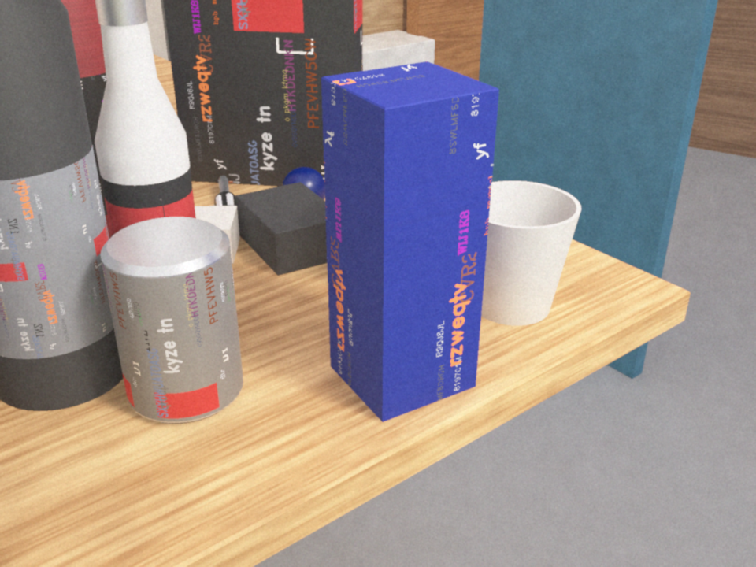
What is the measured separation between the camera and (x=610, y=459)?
1696mm

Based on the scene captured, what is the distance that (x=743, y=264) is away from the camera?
8.100 ft

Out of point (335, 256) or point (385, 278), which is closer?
point (385, 278)

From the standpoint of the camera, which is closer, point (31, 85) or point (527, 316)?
point (31, 85)

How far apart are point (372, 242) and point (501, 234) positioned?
136 mm

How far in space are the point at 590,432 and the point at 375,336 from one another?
141.8 cm

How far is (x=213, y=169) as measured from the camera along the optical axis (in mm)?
824

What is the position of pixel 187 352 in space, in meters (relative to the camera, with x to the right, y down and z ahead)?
(-0.111, 0.040, 0.464)

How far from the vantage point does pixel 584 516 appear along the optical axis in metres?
1.553

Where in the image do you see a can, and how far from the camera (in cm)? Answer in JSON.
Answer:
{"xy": [174, 317], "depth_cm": 45.0}

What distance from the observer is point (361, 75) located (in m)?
0.449

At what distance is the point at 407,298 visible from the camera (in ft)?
1.504

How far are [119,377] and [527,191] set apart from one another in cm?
32.6

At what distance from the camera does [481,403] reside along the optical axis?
51.2 centimetres

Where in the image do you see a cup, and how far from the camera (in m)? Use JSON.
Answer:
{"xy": [526, 250], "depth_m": 0.550}

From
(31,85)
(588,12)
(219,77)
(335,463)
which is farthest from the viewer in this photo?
(588,12)

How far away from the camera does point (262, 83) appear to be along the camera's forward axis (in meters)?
0.771

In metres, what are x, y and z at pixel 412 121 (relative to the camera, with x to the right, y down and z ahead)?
(0.018, -0.083, 0.407)

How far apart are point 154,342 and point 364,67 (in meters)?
2.733
